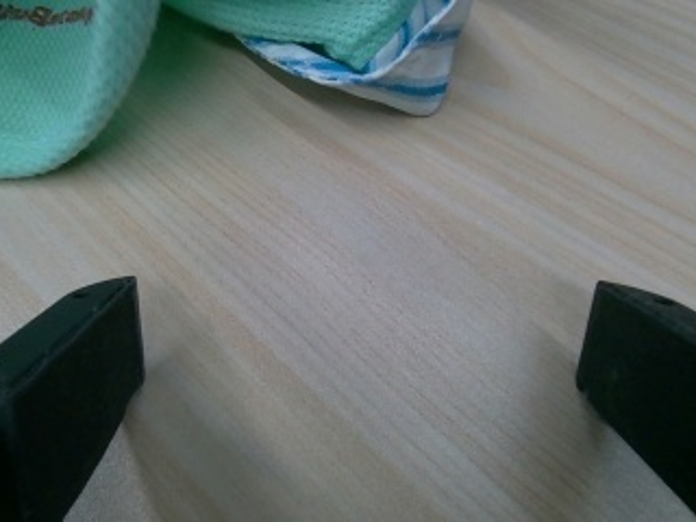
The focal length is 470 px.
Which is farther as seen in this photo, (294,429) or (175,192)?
(175,192)

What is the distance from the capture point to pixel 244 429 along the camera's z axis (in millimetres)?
93

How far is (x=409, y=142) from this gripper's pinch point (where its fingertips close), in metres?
0.045

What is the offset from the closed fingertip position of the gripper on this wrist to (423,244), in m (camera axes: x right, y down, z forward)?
(0.018, -0.010, 0.003)

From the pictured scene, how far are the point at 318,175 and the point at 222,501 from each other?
0.078 metres

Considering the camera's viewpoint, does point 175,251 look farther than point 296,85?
No

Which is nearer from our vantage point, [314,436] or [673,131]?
[314,436]

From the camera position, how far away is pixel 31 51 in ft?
0.423

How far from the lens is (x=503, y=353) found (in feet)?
0.341

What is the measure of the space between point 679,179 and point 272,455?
0.123m

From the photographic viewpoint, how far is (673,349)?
2.65 inches

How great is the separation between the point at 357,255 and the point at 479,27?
0.304 feet

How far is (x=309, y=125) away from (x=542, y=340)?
0.263ft

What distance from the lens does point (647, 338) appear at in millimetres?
72

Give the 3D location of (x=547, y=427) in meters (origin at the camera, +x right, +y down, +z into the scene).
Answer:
(0.040, 0.033, 0.098)

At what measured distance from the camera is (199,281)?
107mm

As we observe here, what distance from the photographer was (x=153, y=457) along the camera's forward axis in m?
0.090

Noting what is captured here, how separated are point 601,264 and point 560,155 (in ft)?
0.107

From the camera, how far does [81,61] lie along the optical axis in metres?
0.129

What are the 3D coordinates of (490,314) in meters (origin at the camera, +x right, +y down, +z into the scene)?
(0.032, 0.012, 0.108)

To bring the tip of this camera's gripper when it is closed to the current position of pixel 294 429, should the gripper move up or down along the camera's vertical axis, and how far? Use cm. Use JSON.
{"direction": "down", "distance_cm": 2.7}

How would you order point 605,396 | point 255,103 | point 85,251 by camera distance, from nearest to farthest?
point 605,396, point 85,251, point 255,103

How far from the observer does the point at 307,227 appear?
0.379ft

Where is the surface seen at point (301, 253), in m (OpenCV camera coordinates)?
(-0.011, -0.002, 0.112)

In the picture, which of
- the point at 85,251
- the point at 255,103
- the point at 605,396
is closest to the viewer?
the point at 605,396

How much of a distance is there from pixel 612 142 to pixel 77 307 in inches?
5.35

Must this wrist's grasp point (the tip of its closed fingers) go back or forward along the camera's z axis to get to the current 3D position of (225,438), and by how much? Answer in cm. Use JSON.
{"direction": "back", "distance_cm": 2.1}
